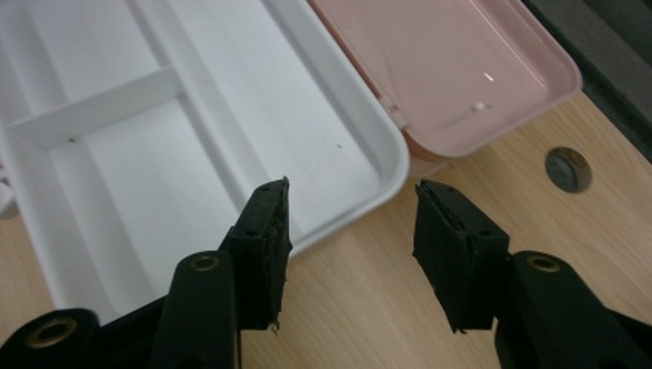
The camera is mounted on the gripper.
Query: The small round grommet near (x=566, y=168) is it farther from camera than the point at (x=162, y=51)? Yes or no?
Result: Yes
Query: Distance, the point at (x=42, y=33) to the point at (x=411, y=128)? In metres, please. Just the number.
Result: 0.211
Query: depth of the point at (x=443, y=329)
In metres, please. Just the number.
Result: 0.260
